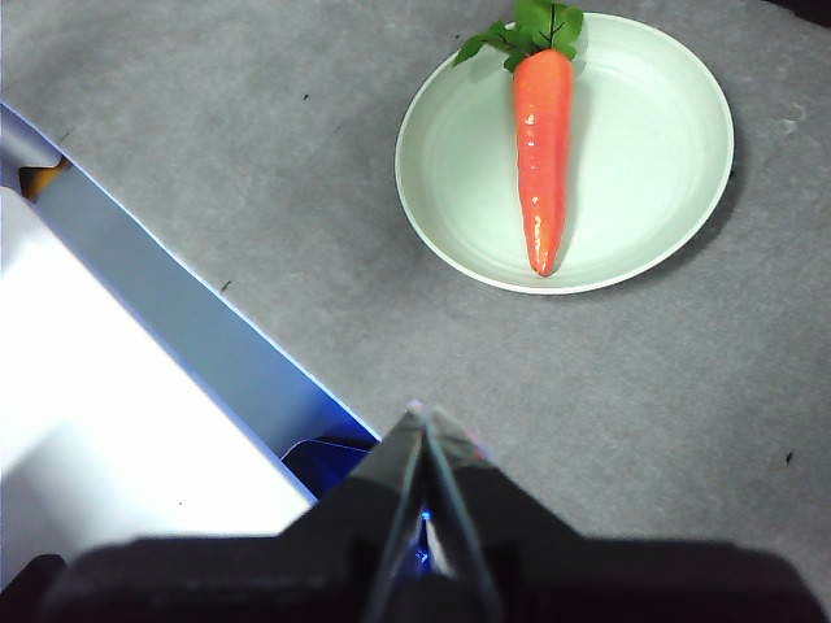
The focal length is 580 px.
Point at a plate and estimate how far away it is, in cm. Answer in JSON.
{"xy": [651, 156], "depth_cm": 36.4}
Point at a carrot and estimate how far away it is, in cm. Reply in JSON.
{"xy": [538, 44], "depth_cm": 37.8}
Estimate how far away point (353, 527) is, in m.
0.080
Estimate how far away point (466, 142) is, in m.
0.401
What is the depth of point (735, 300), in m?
0.326
